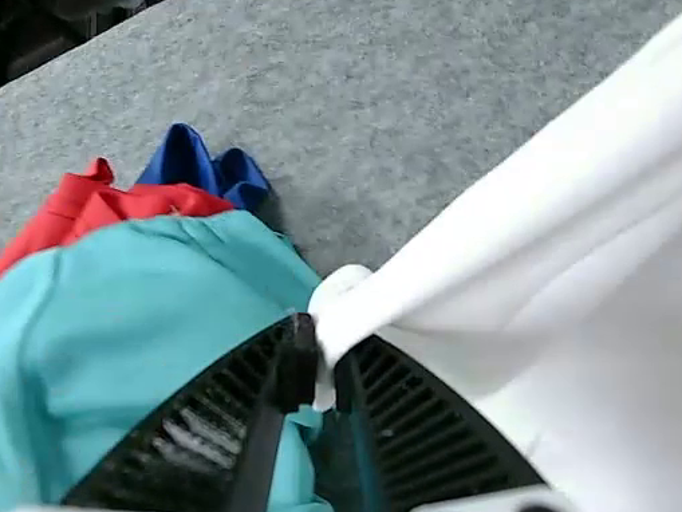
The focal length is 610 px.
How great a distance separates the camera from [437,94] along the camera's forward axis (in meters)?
0.29

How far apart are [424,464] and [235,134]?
0.29m

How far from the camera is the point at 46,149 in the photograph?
0.44 m

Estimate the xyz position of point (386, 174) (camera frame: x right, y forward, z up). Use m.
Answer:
(0.022, 0.289, 0.039)

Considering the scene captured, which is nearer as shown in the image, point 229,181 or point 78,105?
point 229,181

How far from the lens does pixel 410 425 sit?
0.10 m

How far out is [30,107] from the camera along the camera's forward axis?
1.555 feet

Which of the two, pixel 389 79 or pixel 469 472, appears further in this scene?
pixel 389 79

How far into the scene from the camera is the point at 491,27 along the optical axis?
28.8cm

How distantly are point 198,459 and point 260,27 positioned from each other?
0.33 meters

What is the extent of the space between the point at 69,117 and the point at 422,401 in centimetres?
42.1

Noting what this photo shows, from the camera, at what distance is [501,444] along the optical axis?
0.09 m

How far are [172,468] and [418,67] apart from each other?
10.03 inches

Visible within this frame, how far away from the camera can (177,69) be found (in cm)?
40.1

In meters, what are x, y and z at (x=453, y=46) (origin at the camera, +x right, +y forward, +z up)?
(0.055, 0.295, 0.103)

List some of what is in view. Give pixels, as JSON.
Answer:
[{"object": "teal shirt", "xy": [79, 333]}, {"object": "red shirt", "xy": [106, 203]}]

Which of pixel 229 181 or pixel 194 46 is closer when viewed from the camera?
pixel 229 181

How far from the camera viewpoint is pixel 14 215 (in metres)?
0.43
